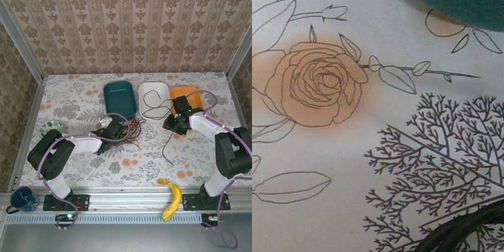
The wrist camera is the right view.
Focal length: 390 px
<question>Range to the spot at 276,90? [inches] Number only.</question>
<answer>4.3</answer>
<question>What's the camera's distance to the spot at 496,54? [inches] Number only.</question>
<answer>4.6</answer>
<question>Say the depth of the spot at 454,236. [inches] Number only.</question>
<answer>3.8</answer>
<question>Check whether the distance from the camera to the spot at 384,238 is below 8.7 in. Return a boolean.</question>
<answer>true</answer>
